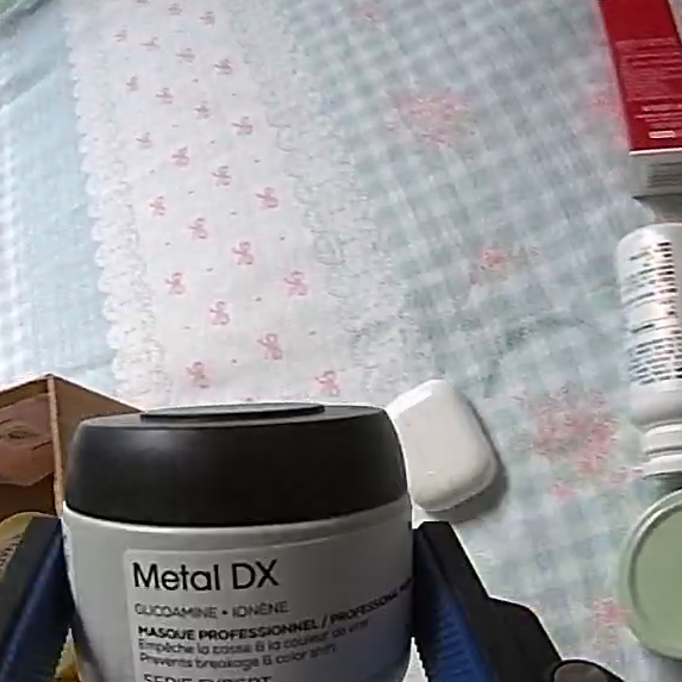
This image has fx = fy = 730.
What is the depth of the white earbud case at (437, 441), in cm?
35.1
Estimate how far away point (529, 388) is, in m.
0.332
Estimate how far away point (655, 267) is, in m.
0.274
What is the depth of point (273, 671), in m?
0.088
